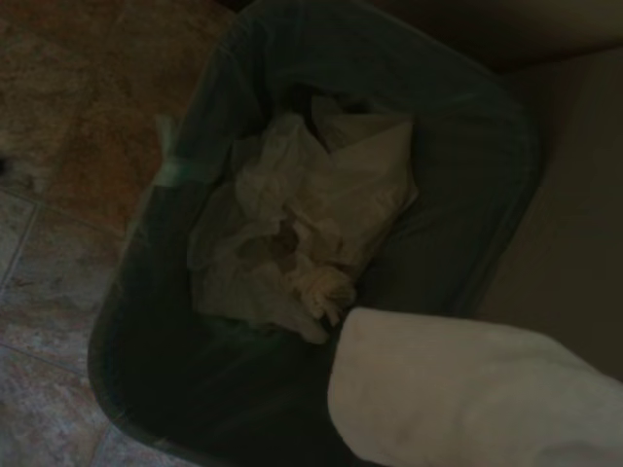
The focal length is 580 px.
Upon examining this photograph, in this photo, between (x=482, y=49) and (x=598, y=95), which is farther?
(x=482, y=49)

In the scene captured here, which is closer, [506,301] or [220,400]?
[506,301]

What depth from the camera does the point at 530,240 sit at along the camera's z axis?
44.5cm

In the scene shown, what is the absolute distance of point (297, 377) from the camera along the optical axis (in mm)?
608

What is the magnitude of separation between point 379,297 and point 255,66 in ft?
0.922

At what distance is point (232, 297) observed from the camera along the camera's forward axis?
66.7 cm

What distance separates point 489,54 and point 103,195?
0.523 meters

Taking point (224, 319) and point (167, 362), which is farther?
point (224, 319)

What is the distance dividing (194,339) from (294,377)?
111mm

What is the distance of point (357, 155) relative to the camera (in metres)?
0.612

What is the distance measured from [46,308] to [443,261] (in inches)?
22.67

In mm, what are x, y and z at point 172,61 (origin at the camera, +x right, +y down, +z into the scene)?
(-194, -232, 776)

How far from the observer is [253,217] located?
0.615 metres

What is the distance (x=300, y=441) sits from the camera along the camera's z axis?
0.524 m

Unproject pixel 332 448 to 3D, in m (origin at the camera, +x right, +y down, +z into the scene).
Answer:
(0.011, 0.191, 0.530)

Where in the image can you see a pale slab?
[467,399]

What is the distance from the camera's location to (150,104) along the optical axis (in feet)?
2.568

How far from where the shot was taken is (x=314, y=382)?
60.2cm
